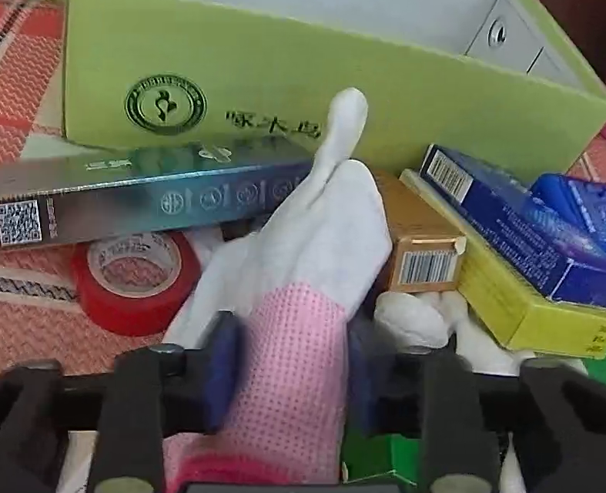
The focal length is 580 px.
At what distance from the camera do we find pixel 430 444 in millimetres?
74

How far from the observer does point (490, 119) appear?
269 millimetres

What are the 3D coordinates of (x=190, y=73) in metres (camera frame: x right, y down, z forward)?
(-0.047, -0.072, 0.230)

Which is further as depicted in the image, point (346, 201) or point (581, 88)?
point (581, 88)

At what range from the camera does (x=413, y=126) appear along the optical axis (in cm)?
27.0

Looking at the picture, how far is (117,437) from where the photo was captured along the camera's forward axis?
2.90 inches

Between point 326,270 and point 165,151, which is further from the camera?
point 165,151

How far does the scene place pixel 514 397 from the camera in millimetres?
94

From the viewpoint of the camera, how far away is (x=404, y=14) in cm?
38.3

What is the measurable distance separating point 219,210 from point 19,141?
0.110 meters

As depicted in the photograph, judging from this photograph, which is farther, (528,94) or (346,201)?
(528,94)

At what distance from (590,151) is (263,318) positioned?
0.367m

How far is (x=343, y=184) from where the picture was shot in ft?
0.584

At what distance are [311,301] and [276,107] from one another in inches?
5.14

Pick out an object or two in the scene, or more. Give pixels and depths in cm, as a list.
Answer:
- glove [307, 281]: 15.0 cm

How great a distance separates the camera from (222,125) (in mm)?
256

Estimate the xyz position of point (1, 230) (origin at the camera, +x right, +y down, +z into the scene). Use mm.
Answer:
(-108, -4, 186)

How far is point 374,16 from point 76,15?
24.2cm
